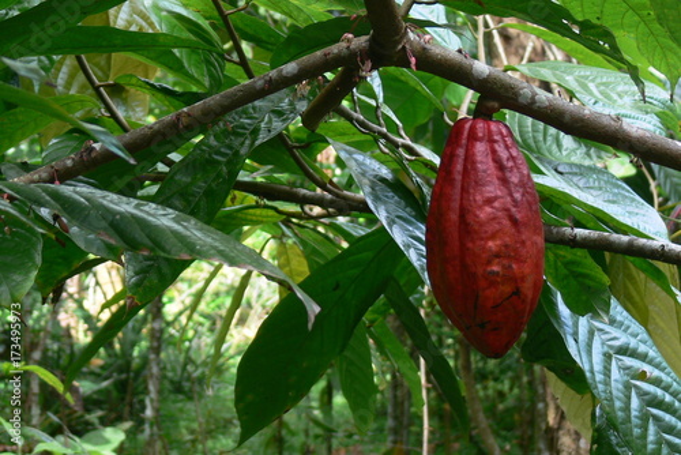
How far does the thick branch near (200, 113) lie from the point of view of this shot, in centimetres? 84 centimetres
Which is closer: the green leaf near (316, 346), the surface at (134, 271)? the surface at (134, 271)
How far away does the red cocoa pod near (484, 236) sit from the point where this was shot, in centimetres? 79 centimetres
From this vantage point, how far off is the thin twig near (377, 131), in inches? 41 inches
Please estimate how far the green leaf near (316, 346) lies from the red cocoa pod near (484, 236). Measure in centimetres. 34 centimetres
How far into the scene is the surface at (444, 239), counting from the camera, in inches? 31 inches
